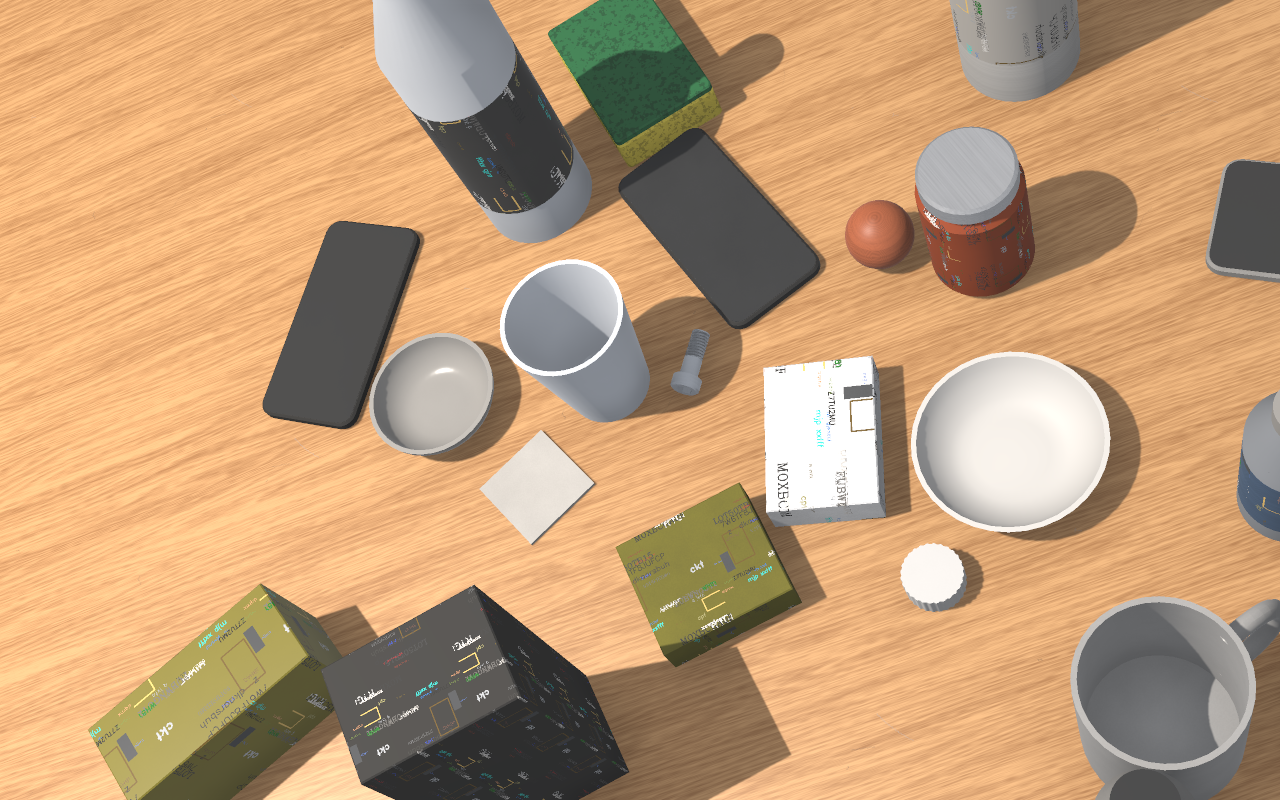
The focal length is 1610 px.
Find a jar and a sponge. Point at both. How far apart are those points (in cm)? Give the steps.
Jar: pixel (975, 211), depth ≈ 89.7 cm
Sponge: pixel (635, 75), depth ≈ 108.8 cm
Difference across the image ≈ 22.2 cm
Depth difference = 108.8 − 89.7 = 19.1 cm
Distance = √(difference across the image² + depth difference²) = √(22.2² + 19.1²) = 29.3 cm
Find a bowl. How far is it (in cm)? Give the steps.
Location: (431, 394)
Edges: (385, 442), (478, 348)
Apparent span = √((478 − 385)² + (442 − 348)²) = 132 px
Actual span ≈ 8.6 cm
Distance from the camera = focal length × actual span / apparent span = 1610 × 8.6 / 132 = 104.9 cm
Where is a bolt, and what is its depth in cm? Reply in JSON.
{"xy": [691, 364], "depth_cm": 100.8}
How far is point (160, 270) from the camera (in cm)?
118.4
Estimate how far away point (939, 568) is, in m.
0.908
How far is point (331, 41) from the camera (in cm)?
122.8
